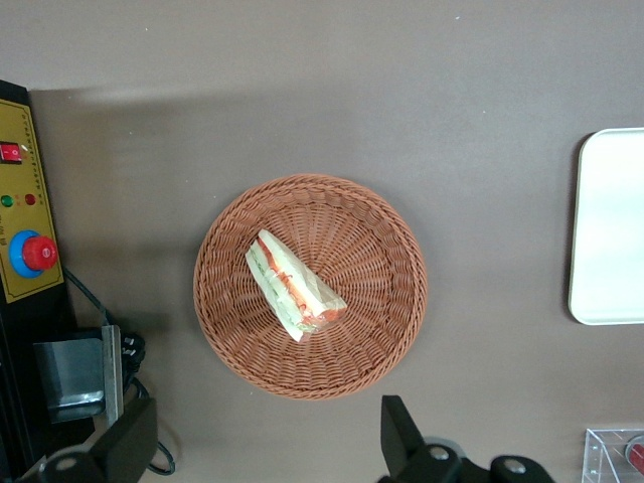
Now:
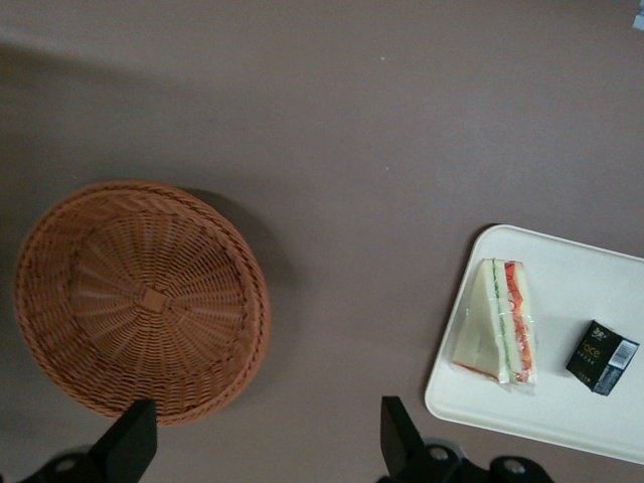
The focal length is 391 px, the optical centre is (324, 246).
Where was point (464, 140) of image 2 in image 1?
[546, 67]
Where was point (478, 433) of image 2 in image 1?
[628, 331]
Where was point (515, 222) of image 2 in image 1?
[612, 125]
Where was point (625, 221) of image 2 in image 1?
out of view
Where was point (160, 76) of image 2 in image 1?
[270, 89]
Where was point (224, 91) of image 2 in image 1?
[328, 85]
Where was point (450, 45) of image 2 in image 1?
out of view
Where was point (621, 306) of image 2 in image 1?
out of view
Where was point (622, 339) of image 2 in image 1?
out of view
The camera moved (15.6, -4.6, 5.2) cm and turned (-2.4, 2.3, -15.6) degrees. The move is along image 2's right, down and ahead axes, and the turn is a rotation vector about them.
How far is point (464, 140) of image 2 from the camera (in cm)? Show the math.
In image 1: (546, 67)
Lens distortion: small
Corrected for the turn = (546, 67) rotated by (2.4, -2.3, 15.6) degrees = (571, 116)
Shift in x = 571 - 464 = 107 px
Pixels from centre = 571 - 324 = 247 px
Depth = (focal length · move right - pixels from centre · move ahead) / shift = (391 · 15.6 - 247 · 5.2) / 107 = (6099.6 - 1284.4) / 107 = 4815.2 / 107 = 45.0 cm
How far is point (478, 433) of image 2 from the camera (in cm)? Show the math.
In image 1: (628, 331)
Lens distortion: small
Corrected for the turn = (628, 331) rotated by (2.4, -2.3, 15.6) degrees = (570, 385)
Shift in x = 570 - 478 = 92 px
Pixels from centre = 570 - 324 = 246 px
Depth = (focal length · move right - pixels from centre · move ahead) / shift = (391 · 15.6 - 246 · 5.2) / 92 = (6099.6 - 1279.2) / 92 = 4820.4 / 92 = 52.4 cm
